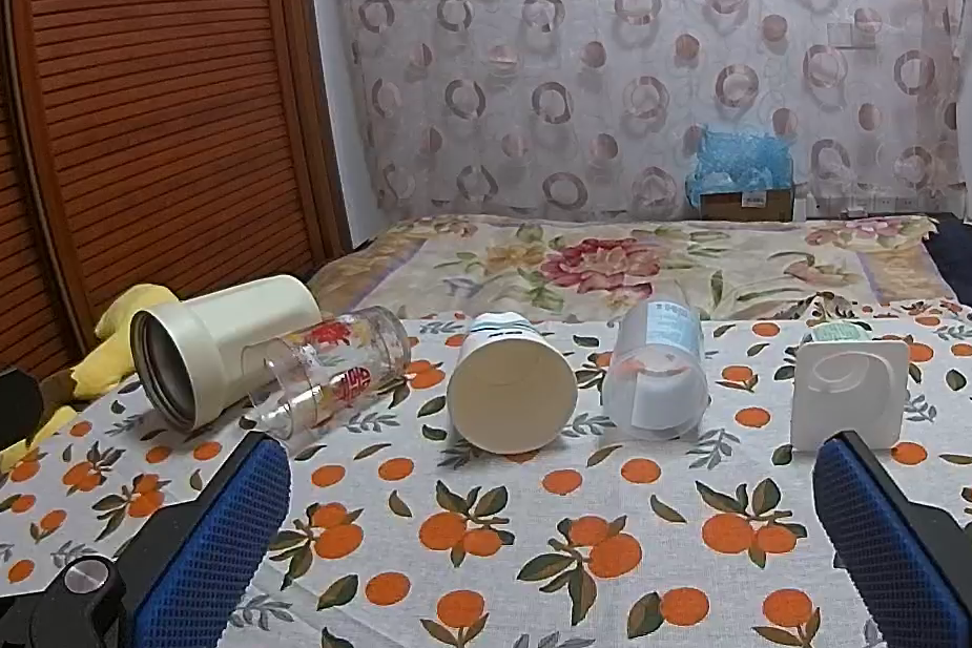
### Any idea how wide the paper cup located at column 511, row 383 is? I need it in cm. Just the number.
6.9

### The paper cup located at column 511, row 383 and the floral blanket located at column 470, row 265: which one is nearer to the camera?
paper cup

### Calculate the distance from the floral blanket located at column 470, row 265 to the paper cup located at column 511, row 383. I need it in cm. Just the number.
108.6

